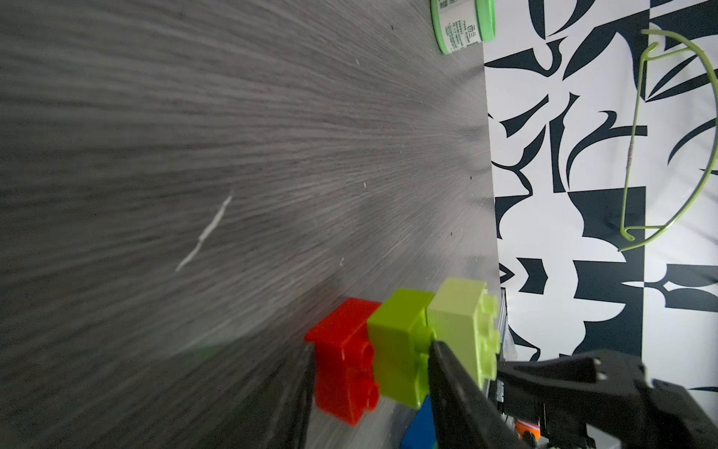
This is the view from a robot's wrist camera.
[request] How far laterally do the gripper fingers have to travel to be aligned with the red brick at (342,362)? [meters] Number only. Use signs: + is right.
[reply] -0.007
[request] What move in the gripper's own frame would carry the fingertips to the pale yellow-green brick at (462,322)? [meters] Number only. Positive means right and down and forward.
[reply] +0.035, -0.018, +0.001
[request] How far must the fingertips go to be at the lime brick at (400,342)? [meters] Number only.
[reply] 0.019
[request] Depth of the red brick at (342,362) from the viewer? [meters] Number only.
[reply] 0.084
